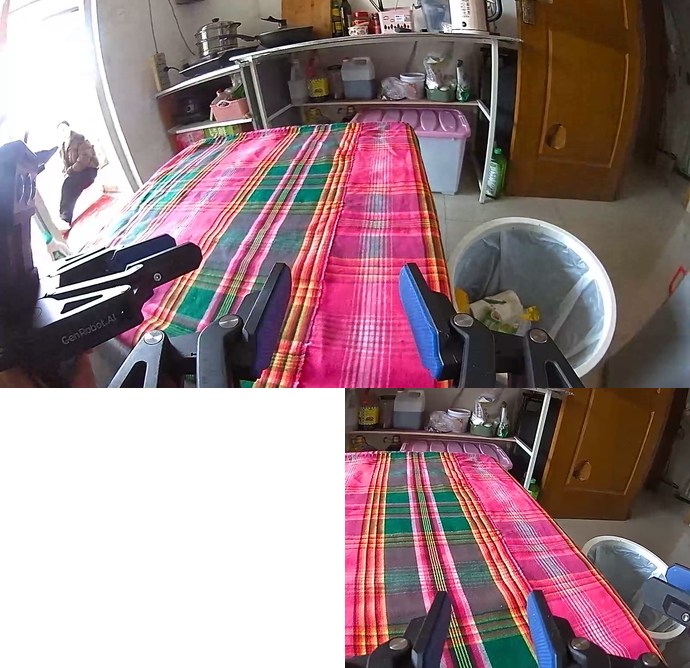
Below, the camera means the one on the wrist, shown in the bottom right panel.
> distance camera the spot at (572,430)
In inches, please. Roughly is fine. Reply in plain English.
The spot at (572,430) sits 45 in from the camera.
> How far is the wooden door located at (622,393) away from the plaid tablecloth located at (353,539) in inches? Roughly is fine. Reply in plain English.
The wooden door located at (622,393) and the plaid tablecloth located at (353,539) are 54 in apart.
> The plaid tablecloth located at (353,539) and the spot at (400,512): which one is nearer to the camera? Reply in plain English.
Comparing the plaid tablecloth located at (353,539) with the spot at (400,512), the nearer to the camera is the plaid tablecloth located at (353,539).
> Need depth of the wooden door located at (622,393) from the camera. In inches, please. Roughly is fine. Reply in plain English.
From the viewpoint of this photo, the wooden door located at (622,393) is 43 in away.
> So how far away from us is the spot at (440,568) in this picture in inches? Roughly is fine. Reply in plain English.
The scene depth at the spot at (440,568) is 10 in.
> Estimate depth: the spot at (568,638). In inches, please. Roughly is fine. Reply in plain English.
The camera sees the spot at (568,638) at a depth of 3 in.
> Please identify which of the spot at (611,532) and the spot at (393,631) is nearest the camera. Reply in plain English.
Between the spot at (393,631) and the spot at (611,532), the nearer to the camera turns out to be the spot at (393,631).
